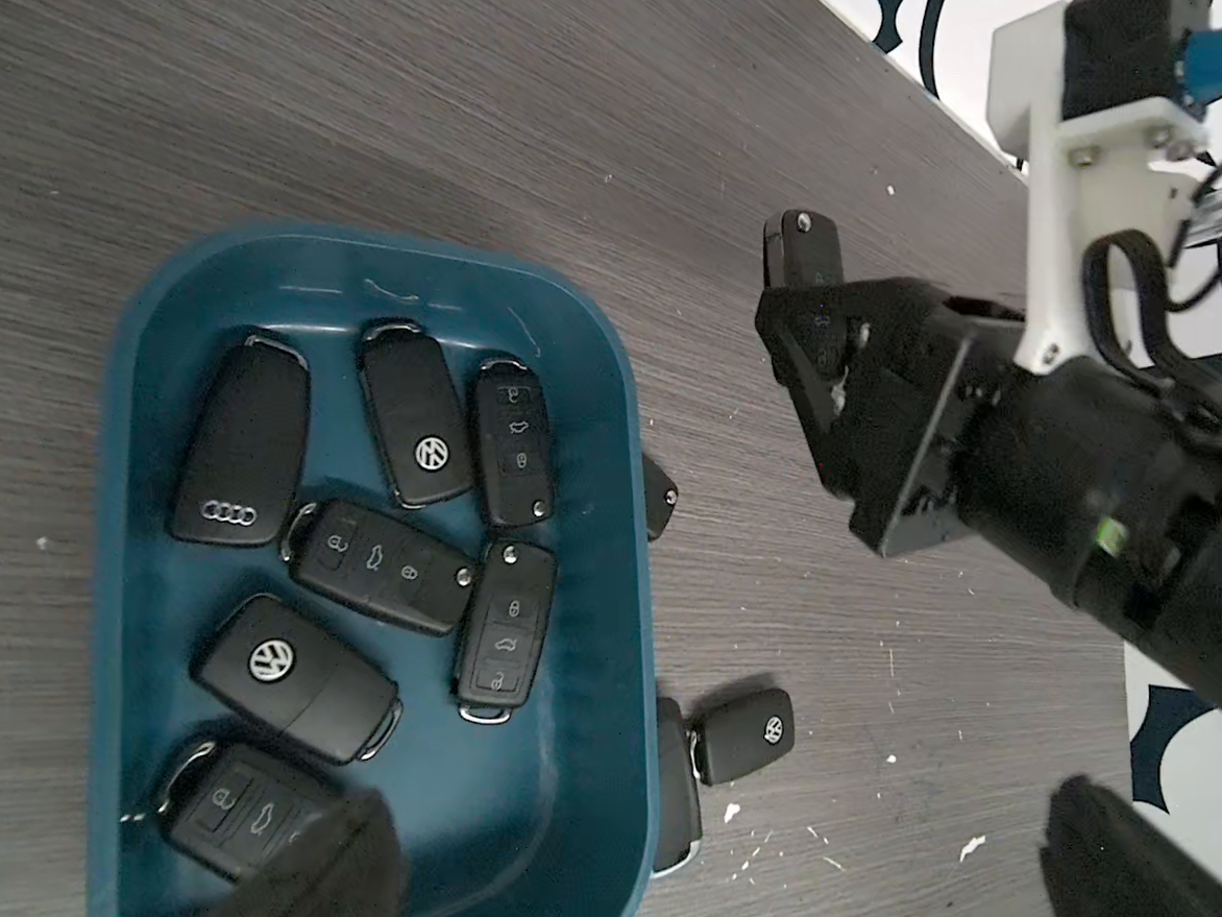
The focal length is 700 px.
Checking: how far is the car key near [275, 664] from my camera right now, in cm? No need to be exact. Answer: 24 centimetres
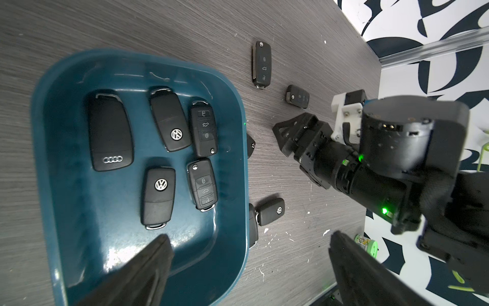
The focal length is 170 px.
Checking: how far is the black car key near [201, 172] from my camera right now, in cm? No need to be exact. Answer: 22 centimetres
